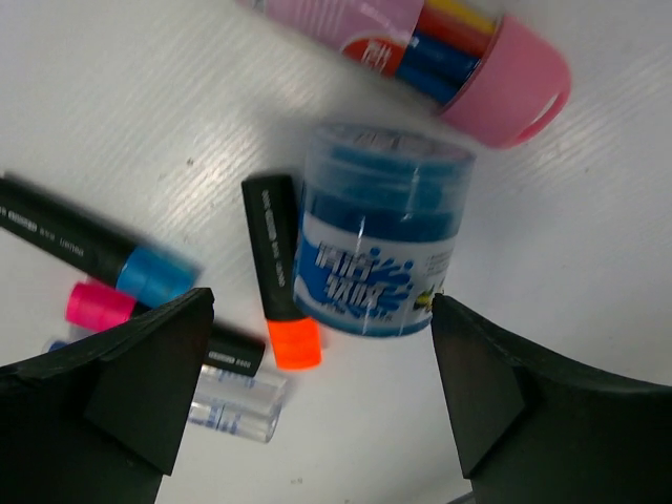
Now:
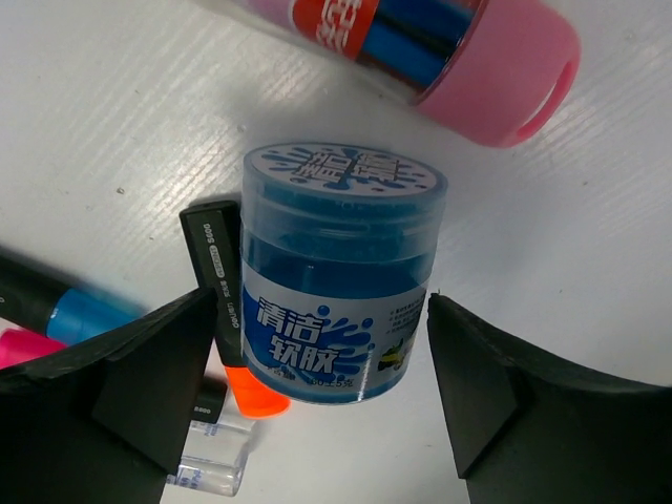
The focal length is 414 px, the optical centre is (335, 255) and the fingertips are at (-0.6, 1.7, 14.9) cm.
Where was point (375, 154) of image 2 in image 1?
[412, 137]
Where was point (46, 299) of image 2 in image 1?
[118, 256]
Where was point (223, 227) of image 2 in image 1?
[278, 195]
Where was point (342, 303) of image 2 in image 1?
[390, 245]
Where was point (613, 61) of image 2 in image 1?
[610, 68]
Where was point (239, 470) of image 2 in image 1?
[274, 418]
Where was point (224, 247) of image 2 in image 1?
[278, 212]
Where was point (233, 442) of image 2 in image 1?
[268, 395]
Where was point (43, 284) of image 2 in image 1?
[115, 242]
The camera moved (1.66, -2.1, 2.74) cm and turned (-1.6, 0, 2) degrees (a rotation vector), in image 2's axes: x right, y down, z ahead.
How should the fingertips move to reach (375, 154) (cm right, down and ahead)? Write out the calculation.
Same point in image 1: (412, 137)
Lens distortion: small
With the camera's turn undone = (412, 137) rotated by (1.6, 0, -2) degrees = (408, 122)
Shift in x = 408 − 375 = 33 px
Pixels from centre = 408 − 335 = 73 px
Depth = (focal length × move right − pixels from centre × move ahead) ÷ shift = (414 × 1.66 − 73 × 2.74) ÷ 33 = (687.24 − 200.02) ÷ 33 = 487.22 ÷ 33 = 14.8 cm
Right of the camera = (x − centre x) × depth ÷ focal length = (375 − 335) × 14.8 ÷ 414 = 1.4 cm
Down from the camera = (y − centre y) × depth ÷ focal length = (154 − 255) × 14.8 ÷ 414 = -3.6 cm
From the fingertips = (right, down, depth) − fingertips = (1.4, -3.6, 14.8) − (-0.6, 1.7, 14.9) = (2.0, -5.3, -0.1) cm
Would the fingertips close on that exact spot? no
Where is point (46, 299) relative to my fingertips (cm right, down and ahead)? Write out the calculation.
Same point in image 1: (118, 256)
Lens distortion: small
With the camera's turn undone = (118, 256) rotated by (1.6, 0, -2) degrees = (118, 252)
Shift in x = 118 − 46 = 72 px
Pixels from centre = 118 − 335 = -217 px
Depth = (focal length × move right − pixels from centre × move ahead) ÷ shift = (414 × 1.66 − (-217) × 2.74) ÷ 72 = (687.24 − (-594.58)) ÷ 72 = 1281.82 ÷ 72 = 17.8 cm
Right of the camera ≈ -12.6 cm
Down from the camera ≈ 1.9 cm
From the fingertips = (right, down, depth) − fingertips = (-12.6, 1.9, 17.8) − (-0.6, 1.7, 14.9) = (-12.0, 0.2, 2.9) cm
Would the fingertips close on that exact spot? no
